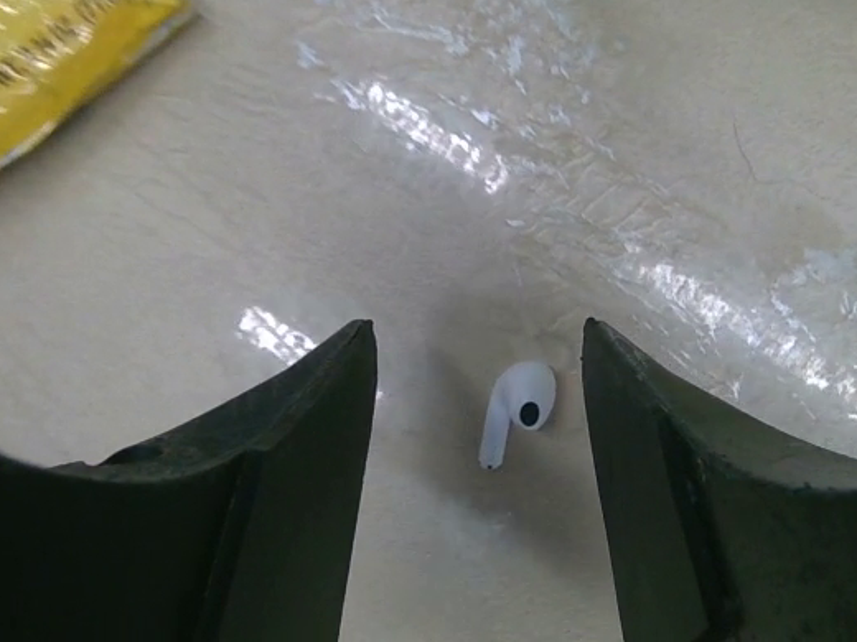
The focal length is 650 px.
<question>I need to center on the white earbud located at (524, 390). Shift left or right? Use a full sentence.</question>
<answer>To reach the white earbud located at (524, 390), the hand has to go right.</answer>
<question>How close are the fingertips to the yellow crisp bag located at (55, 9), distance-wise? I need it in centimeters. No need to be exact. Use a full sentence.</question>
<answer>The distance from the fingertips to the yellow crisp bag located at (55, 9) is 14 cm.</answer>
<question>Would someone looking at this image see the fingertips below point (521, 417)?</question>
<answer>No.</answer>
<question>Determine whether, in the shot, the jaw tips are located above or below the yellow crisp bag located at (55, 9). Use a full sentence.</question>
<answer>The jaw tips appear below the yellow crisp bag located at (55, 9) in the shot.</answer>
